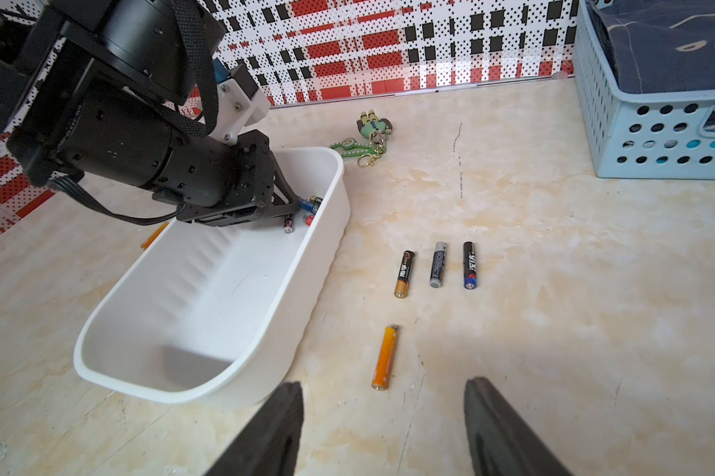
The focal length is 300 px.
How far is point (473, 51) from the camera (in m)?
0.508
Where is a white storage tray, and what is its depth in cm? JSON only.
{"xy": [196, 325], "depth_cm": 28.6}
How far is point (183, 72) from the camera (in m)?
0.197
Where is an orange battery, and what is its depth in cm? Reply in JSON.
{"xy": [390, 336], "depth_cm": 23.1}
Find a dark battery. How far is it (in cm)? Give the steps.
Pixel: (469, 258)
Edge pixels: (468, 241), (470, 288)
Size in pixels = √((470 − 468)² + (288 − 241)²) = 47 px
Real size ≈ 4.3 cm
Distance from the camera = focal length × real size ÷ size in pixels = 300 × 4.3 ÷ 47 = 27.4 cm
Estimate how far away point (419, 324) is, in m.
0.240
